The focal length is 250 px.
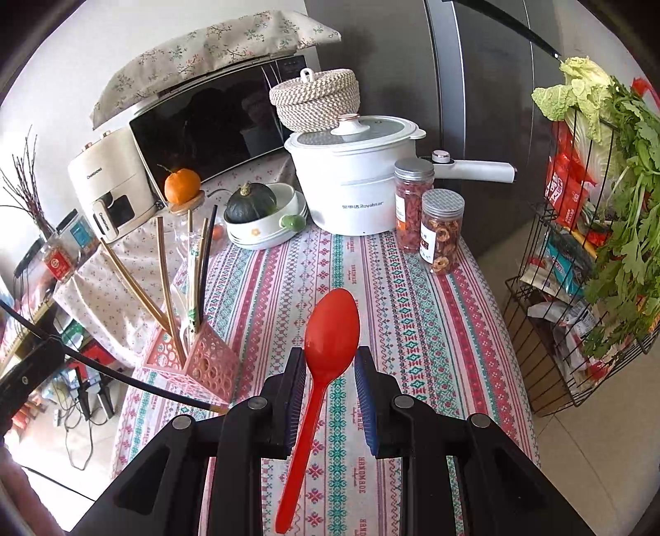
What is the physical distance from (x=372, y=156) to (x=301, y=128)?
174 mm

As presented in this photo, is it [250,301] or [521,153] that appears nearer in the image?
[250,301]

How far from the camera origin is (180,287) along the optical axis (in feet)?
1.487

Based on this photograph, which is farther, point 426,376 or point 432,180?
point 432,180

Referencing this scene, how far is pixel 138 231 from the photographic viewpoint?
53.6cm

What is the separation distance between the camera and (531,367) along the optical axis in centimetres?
39.2

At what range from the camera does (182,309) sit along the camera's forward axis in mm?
244

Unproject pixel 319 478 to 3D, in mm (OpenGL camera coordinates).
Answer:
(-13, -195, -211)

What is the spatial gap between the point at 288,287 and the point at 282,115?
0.319 metres

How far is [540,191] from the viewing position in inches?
29.84

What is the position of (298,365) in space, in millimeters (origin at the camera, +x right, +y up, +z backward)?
(-14, -32, -105)

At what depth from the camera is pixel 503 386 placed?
0.226 m

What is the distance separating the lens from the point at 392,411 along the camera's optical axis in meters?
0.076

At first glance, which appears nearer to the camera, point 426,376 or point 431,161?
point 426,376

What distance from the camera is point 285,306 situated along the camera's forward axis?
378mm

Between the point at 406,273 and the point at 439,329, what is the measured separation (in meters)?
0.107

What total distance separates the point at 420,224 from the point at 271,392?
34.3 centimetres

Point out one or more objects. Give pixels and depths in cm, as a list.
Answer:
- table (412,330): 31.2 cm
- red spoon (330,330): 11.9 cm
